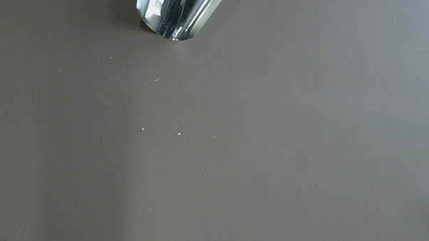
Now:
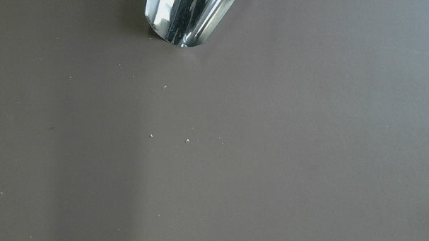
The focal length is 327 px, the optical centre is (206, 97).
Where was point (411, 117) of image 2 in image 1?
[400, 111]
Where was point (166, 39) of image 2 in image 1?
[157, 32]
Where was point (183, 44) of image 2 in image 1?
[174, 38]
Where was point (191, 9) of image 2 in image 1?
[182, 3]
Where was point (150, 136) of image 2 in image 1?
[142, 129]
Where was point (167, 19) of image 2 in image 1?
[157, 14]
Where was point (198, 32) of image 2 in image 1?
[190, 26]
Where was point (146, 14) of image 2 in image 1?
[138, 7]
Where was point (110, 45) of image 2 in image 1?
[101, 38]
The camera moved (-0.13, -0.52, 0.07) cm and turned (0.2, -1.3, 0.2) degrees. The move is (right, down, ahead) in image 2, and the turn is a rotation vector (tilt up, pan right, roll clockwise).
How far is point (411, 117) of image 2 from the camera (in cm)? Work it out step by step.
Match in image 1: (400, 111)
Lens distortion: small
Corrected for the turn = (400, 111) rotated by (-0.2, 1.3, -0.2) degrees = (410, 112)
Disparity in y = 112 - 117 = -5 px, too small to triangulate
Depth ≈ 36.1 cm
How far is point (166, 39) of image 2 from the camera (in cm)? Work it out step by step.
Match in image 1: (157, 32)
Lens distortion: small
Corrected for the turn = (157, 32) rotated by (-0.2, 1.3, -0.2) degrees = (164, 34)
Disparity in y = 34 - 39 = -5 px, too small to triangulate
Depth ≈ 33.9 cm
